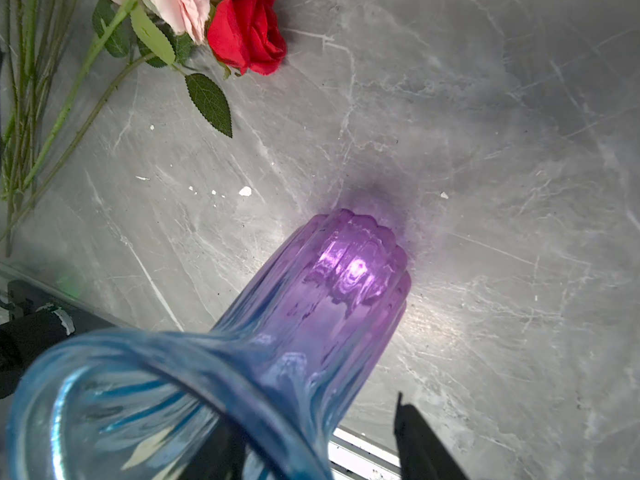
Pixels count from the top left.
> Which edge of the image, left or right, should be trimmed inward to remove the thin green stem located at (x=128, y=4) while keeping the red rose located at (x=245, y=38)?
left
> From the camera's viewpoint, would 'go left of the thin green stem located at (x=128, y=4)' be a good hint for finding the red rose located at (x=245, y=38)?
no
